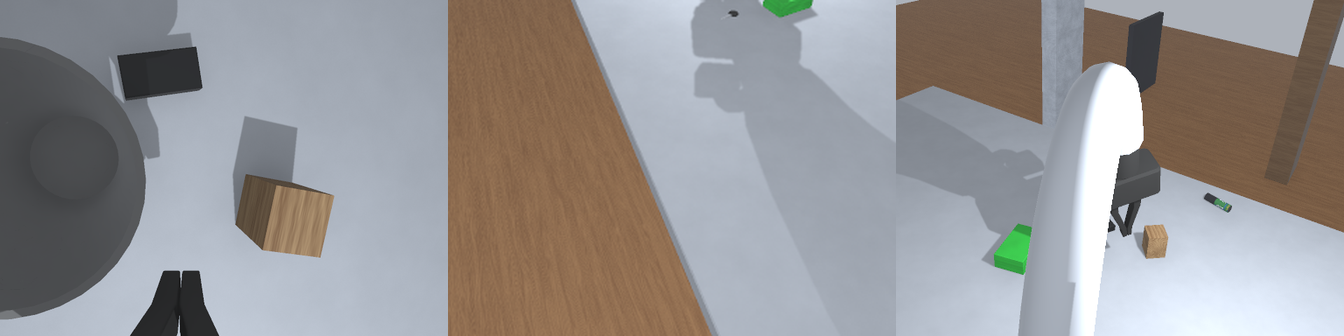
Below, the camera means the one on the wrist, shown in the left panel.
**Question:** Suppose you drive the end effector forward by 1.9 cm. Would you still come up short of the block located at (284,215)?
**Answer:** Yes

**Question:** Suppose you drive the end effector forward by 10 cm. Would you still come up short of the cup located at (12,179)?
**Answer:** No

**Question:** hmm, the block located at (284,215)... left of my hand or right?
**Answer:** right

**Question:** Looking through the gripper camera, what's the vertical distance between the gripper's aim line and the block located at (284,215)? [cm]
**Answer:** 1.4 up

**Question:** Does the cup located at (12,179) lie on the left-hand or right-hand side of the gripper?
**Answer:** left

